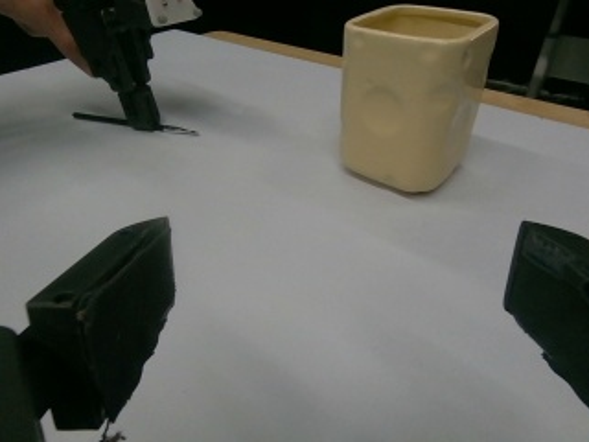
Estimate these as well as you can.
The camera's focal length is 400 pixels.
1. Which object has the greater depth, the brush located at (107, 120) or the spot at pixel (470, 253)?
the brush located at (107, 120)
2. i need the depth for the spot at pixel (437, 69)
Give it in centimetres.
23.0cm
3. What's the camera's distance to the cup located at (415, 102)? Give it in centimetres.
24.6cm
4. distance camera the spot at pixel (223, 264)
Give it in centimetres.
24.9cm
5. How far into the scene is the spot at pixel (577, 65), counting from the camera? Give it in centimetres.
143.7cm
